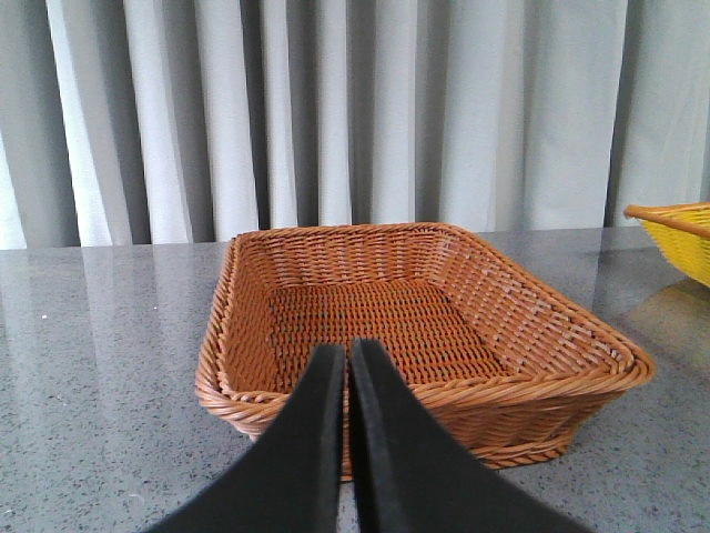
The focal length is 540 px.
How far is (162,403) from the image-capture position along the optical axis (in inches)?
14.52

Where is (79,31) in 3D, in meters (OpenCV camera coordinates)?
(-0.335, -0.254, 0.665)

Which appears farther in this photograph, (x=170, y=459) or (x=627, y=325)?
(x=627, y=325)

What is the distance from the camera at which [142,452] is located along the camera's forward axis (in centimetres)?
32.0

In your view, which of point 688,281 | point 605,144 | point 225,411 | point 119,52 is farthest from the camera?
point 605,144

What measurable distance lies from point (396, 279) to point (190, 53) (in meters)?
0.415

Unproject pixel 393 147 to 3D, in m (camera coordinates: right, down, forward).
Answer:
(0.052, -0.132, 0.756)

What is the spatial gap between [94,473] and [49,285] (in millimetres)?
355

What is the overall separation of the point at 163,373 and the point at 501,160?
0.562 m

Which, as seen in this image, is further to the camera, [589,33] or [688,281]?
[589,33]

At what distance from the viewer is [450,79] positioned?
74.9cm

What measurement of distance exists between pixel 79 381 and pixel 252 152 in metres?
0.425

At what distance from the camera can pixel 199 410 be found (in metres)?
0.361

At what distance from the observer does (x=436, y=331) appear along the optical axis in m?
0.449

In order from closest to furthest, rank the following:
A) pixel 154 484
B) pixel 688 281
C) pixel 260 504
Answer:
pixel 260 504 → pixel 154 484 → pixel 688 281

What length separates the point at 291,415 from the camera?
84 millimetres

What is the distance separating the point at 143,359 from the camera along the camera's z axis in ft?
1.411

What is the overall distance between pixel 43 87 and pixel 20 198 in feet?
0.478

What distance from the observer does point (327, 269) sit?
1.836 ft

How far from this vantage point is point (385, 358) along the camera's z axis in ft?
0.345

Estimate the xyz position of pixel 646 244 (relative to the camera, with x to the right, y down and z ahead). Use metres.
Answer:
(0.394, 0.004, 0.743)

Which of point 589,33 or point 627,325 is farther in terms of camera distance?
point 589,33

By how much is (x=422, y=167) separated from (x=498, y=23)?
0.695 ft
